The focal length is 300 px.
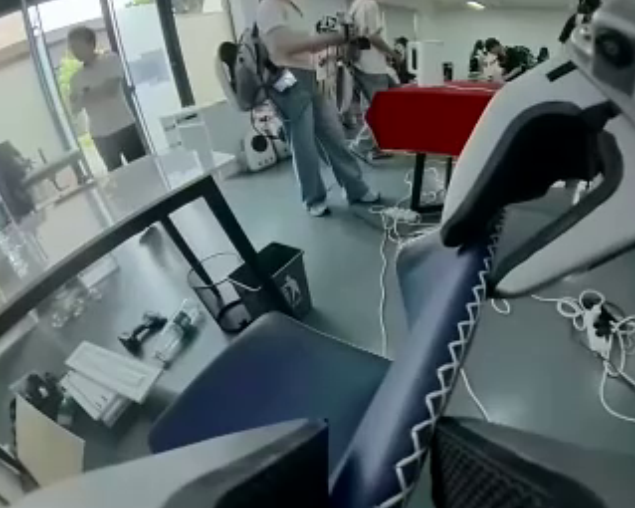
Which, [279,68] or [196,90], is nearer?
[279,68]

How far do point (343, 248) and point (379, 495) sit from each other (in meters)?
1.615

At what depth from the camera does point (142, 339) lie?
1382mm

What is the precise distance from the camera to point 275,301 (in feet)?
3.286

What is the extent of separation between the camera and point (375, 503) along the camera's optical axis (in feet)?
0.222

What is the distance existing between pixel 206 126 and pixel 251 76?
4.899ft

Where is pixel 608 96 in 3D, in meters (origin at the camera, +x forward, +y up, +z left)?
(0.083, 0.071, -0.119)

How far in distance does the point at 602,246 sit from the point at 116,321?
78.14 inches

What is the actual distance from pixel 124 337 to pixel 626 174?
1.672 metres

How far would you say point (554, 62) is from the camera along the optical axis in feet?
0.342

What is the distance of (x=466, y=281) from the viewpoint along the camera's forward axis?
13.0 centimetres

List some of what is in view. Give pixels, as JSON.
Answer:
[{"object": "backrest", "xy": [405, 393]}]

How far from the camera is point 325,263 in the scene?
1.588 meters

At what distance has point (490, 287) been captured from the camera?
0.126 metres

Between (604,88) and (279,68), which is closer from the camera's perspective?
(604,88)

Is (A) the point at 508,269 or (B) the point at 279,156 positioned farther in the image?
(B) the point at 279,156

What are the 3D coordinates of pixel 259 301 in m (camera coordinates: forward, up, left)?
(1.070, -0.168, 0.207)

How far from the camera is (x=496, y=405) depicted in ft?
2.534
